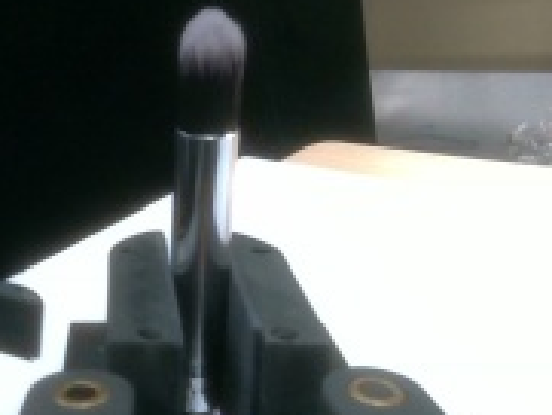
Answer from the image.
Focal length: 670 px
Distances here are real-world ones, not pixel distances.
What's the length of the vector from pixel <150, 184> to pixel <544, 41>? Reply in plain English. Around 0.89 m.
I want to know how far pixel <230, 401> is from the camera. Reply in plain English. 0.09 m from the camera.
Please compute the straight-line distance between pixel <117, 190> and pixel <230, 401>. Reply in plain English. The distance is about 1.28 m.
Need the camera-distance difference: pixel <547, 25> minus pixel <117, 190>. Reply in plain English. by 0.24 m
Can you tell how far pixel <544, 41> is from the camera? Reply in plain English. Somewhere near 1.58 m.
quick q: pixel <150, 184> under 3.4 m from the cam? Yep
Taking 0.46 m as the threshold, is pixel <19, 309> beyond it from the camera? Nope
